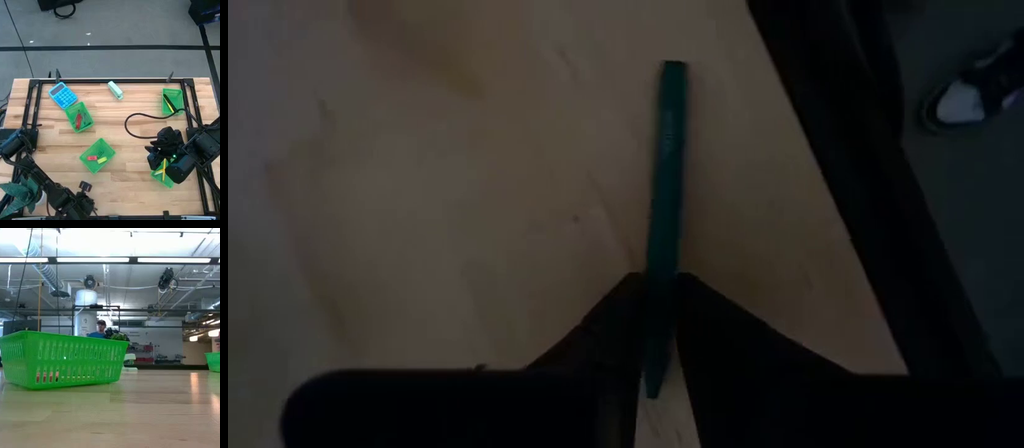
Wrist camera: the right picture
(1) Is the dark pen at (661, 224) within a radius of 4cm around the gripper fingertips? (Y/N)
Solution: Y.
